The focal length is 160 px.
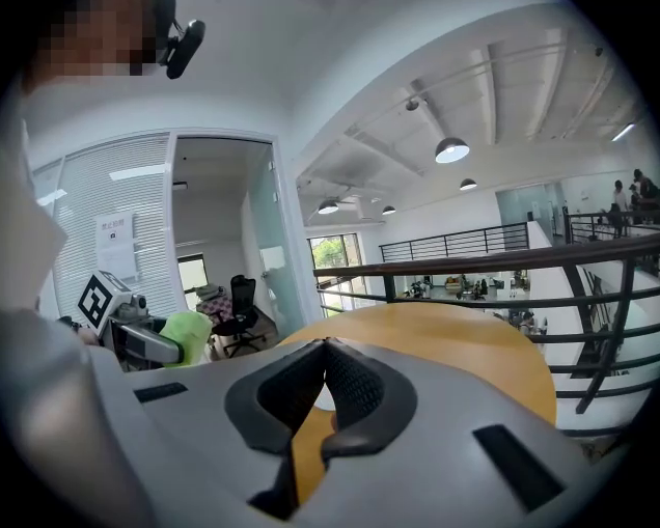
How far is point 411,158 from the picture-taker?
405.1cm

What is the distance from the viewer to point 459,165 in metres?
3.93

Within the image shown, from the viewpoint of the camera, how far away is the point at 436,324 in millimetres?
582

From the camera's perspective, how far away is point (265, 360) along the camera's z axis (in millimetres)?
73

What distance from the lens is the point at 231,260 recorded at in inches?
142.37

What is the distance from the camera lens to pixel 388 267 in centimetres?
98.7

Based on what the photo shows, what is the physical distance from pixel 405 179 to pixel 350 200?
9.208 feet

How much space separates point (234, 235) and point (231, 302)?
6.550 ft

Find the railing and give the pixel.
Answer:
[465,251]

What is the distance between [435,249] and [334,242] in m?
4.02

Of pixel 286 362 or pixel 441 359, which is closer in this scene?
pixel 286 362

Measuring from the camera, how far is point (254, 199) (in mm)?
1905

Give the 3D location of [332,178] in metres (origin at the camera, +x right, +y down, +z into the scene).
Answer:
(0.083, -2.612, 4.437)

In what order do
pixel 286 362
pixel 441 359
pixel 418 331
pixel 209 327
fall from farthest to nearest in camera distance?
pixel 418 331 > pixel 441 359 > pixel 209 327 > pixel 286 362

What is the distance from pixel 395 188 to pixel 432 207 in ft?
5.45

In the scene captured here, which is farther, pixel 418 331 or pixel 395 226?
pixel 395 226

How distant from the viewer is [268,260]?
1864 millimetres

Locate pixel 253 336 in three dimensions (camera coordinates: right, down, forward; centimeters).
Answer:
(-113.6, 109.3, 209.5)
